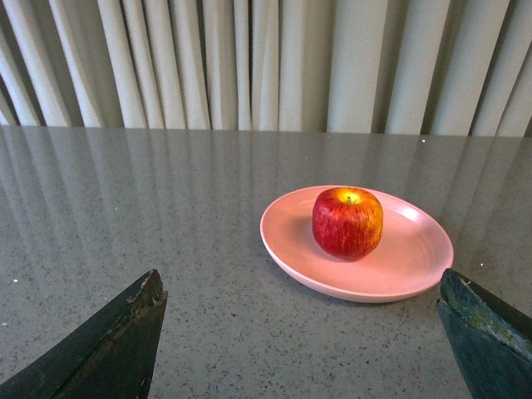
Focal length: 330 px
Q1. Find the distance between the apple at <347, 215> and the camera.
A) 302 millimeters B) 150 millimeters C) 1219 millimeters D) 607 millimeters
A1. A) 302 millimeters

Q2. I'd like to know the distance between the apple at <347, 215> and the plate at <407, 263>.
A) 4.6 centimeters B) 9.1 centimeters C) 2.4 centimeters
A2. B) 9.1 centimeters

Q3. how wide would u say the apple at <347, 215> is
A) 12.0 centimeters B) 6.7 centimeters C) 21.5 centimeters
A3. B) 6.7 centimeters

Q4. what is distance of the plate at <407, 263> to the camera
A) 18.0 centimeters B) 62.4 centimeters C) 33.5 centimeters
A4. C) 33.5 centimeters

